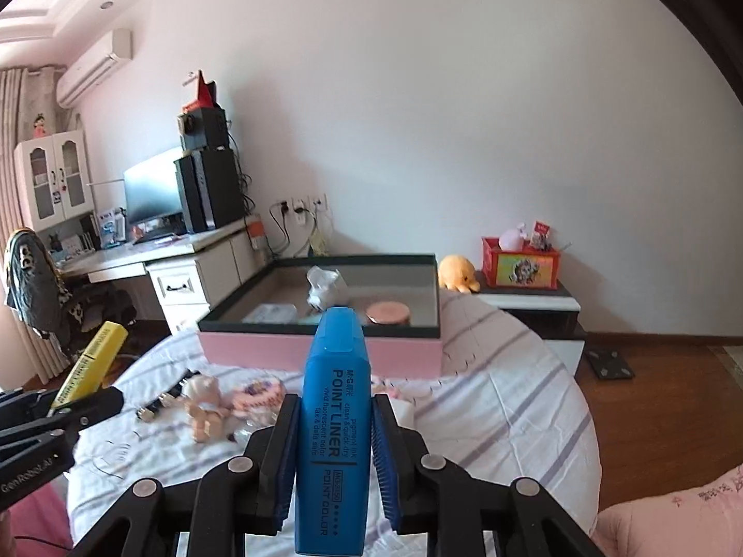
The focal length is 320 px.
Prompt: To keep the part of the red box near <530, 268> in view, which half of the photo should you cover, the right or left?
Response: left

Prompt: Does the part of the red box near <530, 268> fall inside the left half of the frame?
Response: no

